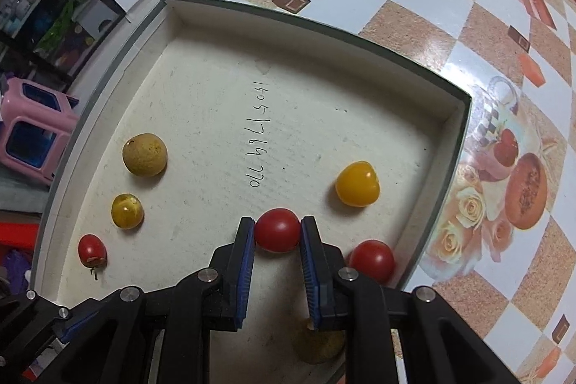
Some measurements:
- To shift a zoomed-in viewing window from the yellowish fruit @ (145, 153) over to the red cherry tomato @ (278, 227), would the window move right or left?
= right
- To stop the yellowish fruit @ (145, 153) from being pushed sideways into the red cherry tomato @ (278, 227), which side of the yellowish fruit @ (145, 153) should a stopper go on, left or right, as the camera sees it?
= right
